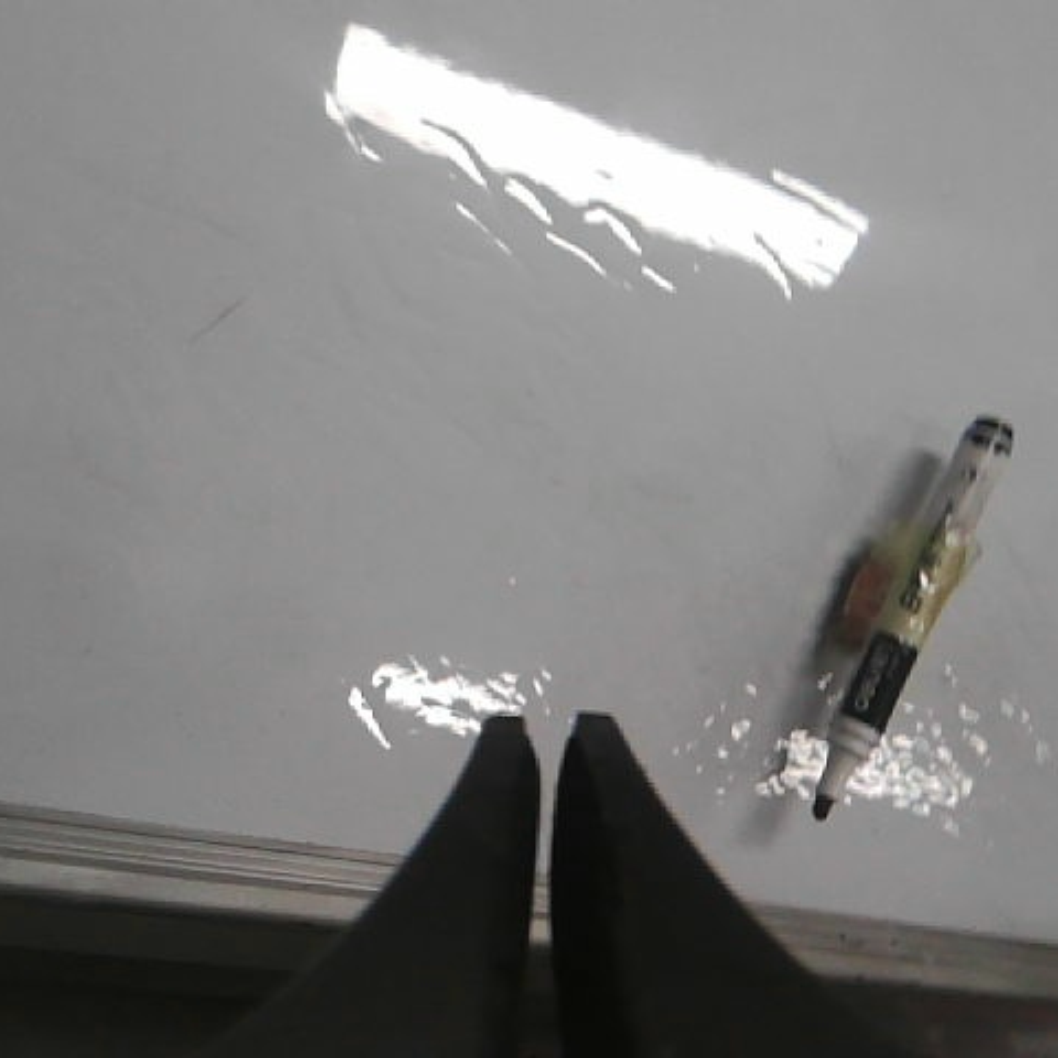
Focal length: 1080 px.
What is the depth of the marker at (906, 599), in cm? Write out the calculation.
Actual size ≈ 11.1 cm
Edges: (828, 749), (1001, 421)
Apparent size = √((1001 - 828)² + (749 - 421)²) = 371 px
Distance from the camera = focal length · actual size / apparent size = 1080 · 11.1 / 371 = 32.3 cm
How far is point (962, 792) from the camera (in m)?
0.345
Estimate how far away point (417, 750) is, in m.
0.289
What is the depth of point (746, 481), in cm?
32.8
